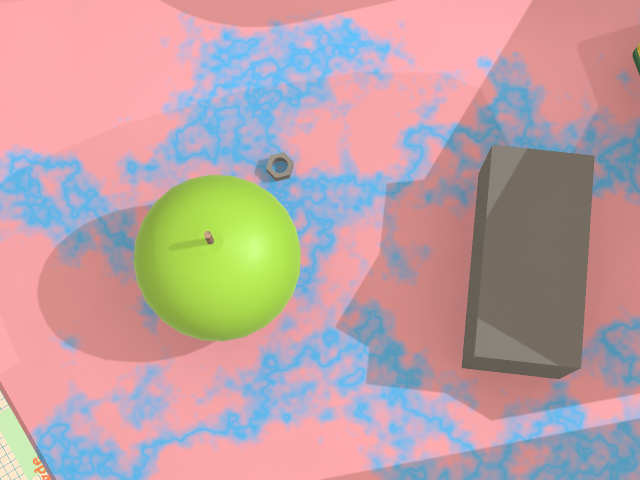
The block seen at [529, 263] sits 408mm from the camera.
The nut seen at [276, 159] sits 453mm from the camera.
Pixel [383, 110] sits 461mm from the camera.
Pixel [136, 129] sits 459mm from the camera.
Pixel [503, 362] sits 408mm from the camera.
